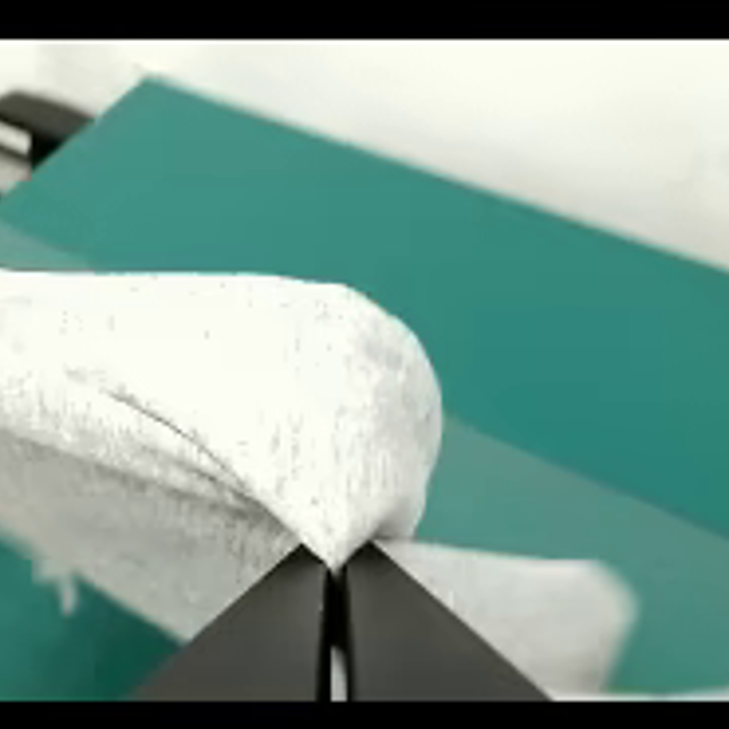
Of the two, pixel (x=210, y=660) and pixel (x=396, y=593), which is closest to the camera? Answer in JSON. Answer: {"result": "pixel (x=210, y=660)"}
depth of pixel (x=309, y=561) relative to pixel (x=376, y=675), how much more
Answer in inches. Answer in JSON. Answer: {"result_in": 1.7}
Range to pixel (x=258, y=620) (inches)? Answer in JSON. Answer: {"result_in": 4.8}
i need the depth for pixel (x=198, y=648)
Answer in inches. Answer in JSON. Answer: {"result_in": 4.5}
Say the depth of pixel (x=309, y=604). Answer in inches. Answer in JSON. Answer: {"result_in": 5.1}
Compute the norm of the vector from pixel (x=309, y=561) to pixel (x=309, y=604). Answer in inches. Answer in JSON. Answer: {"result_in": 0.7}
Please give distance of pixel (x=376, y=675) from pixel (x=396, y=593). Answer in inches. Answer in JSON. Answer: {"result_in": 1.2}
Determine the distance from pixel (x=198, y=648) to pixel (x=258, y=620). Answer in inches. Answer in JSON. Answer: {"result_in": 0.4}
